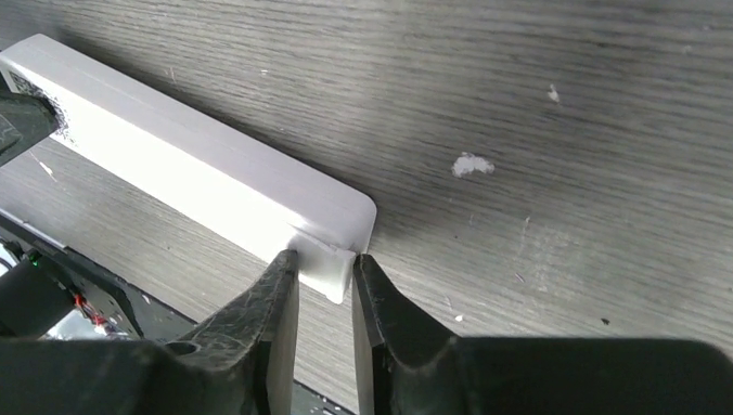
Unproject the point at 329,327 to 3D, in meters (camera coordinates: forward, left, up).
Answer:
(0.213, 0.017, -0.055)

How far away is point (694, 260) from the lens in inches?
4.08

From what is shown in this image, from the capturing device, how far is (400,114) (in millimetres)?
118

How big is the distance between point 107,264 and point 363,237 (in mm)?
285

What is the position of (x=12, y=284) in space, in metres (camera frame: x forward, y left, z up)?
(0.372, 0.298, -0.065)

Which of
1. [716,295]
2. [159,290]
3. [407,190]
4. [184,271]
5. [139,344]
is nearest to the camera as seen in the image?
[139,344]

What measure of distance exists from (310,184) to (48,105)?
10.8 cm

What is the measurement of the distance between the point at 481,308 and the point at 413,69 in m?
0.079

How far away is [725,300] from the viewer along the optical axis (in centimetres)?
10.6

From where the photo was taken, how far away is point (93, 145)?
0.167m

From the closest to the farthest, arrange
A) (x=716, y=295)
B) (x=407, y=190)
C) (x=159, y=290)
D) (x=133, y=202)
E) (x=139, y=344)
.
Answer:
(x=139, y=344)
(x=716, y=295)
(x=407, y=190)
(x=133, y=202)
(x=159, y=290)

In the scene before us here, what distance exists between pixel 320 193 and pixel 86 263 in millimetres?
319

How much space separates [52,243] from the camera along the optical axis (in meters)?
0.391

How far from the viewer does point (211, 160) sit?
14.1 cm

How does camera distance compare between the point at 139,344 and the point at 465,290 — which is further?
the point at 465,290

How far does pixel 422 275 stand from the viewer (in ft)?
0.507

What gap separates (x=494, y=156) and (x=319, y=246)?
54mm

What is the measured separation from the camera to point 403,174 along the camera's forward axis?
131 mm

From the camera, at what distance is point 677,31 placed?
80 mm

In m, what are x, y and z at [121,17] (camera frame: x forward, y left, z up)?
(0.150, 0.082, 0.063)

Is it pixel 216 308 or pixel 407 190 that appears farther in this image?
pixel 216 308

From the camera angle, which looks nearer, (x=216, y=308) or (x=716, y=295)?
(x=716, y=295)

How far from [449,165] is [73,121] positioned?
137 mm
